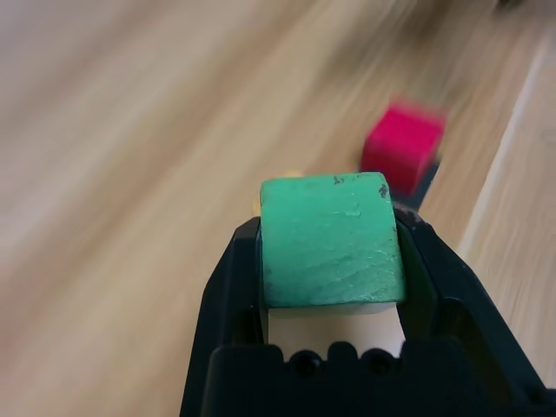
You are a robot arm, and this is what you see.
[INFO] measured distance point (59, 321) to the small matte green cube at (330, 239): 20 cm
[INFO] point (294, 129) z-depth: 28 cm
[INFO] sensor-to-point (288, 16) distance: 35 cm
